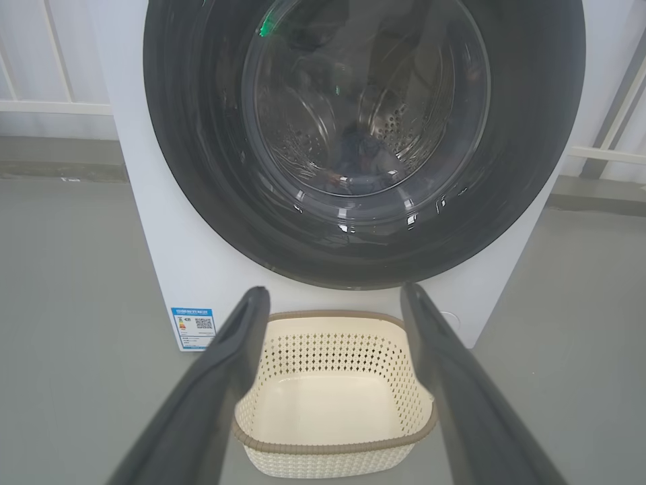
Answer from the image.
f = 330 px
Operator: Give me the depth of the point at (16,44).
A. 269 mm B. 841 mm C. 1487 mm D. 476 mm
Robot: B. 841 mm
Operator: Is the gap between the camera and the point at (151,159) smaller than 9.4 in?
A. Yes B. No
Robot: B. No
